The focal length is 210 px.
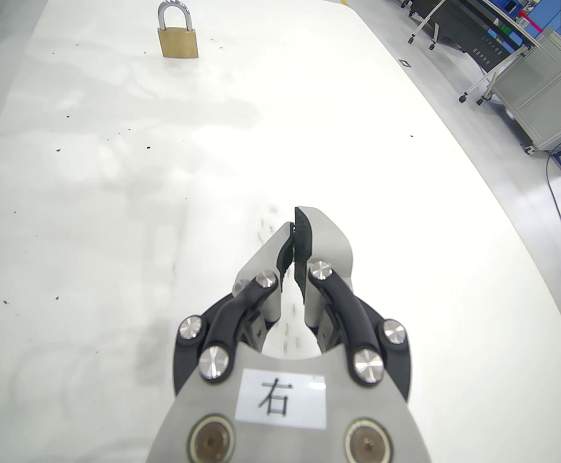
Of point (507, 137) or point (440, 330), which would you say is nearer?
point (440, 330)

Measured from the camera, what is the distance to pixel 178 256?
165 millimetres

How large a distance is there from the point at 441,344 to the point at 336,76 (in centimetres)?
37.0

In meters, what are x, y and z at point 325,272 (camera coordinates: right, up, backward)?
(0.017, -0.021, -0.083)

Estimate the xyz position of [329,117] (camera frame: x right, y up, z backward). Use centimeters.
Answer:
(6.1, 13.6, -27.6)

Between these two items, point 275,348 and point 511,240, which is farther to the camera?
point 511,240

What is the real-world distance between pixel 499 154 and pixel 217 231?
8.791ft

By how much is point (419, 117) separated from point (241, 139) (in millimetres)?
288

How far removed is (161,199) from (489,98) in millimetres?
3499

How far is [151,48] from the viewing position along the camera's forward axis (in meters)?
0.266

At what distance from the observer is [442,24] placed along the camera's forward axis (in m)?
2.189

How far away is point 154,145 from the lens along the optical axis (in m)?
0.205

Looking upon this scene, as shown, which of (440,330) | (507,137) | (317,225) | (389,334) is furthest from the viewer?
(507,137)

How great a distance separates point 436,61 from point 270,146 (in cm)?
338.8

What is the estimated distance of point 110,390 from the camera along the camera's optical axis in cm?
12.2

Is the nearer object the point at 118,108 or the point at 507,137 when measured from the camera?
the point at 118,108

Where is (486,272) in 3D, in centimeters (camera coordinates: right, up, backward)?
(23.3, -6.0, -22.8)

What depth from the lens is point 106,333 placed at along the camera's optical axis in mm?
135

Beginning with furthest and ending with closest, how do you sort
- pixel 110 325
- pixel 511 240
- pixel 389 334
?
pixel 511 240, pixel 110 325, pixel 389 334

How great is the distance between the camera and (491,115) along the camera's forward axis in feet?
6.946

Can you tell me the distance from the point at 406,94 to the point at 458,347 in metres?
0.371

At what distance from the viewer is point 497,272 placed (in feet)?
0.761

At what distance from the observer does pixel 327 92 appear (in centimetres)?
29.7
